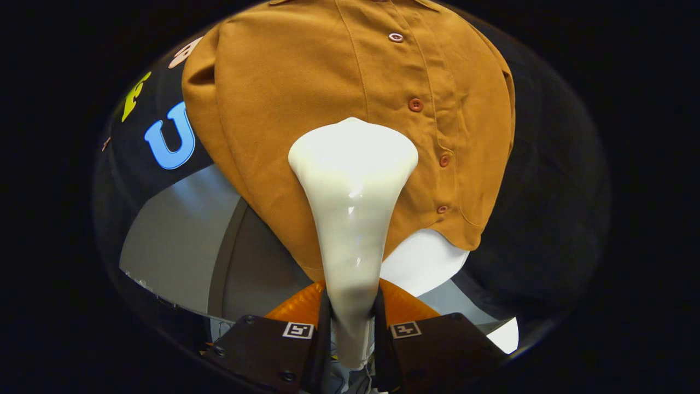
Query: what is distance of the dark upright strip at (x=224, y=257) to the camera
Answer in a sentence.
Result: Relative to the camera, the dark upright strip at (x=224, y=257) sits at a depth of 11.4 centimeters.
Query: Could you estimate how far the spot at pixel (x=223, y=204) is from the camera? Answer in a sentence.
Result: The spot at pixel (x=223, y=204) lies at roughly 15.8 centimeters from the camera.
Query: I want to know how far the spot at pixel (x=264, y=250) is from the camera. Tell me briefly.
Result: The spot at pixel (x=264, y=250) sits 17.6 centimeters from the camera.
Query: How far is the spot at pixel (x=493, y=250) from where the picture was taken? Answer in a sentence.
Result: The camera sees the spot at pixel (x=493, y=250) at a depth of 61.6 centimeters.
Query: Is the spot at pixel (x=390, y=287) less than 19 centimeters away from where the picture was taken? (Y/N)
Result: Y
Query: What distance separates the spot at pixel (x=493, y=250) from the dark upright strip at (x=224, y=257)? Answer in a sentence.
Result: Going straight from the spot at pixel (x=493, y=250) to the dark upright strip at (x=224, y=257) covers 91.9 centimeters.
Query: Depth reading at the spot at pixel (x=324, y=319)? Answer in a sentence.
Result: Seen from the camera, the spot at pixel (x=324, y=319) lies at a depth of 8.1 centimeters.
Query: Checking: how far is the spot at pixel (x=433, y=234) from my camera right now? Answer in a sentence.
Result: In this image, the depth of the spot at pixel (x=433, y=234) is roughly 26.6 centimeters.
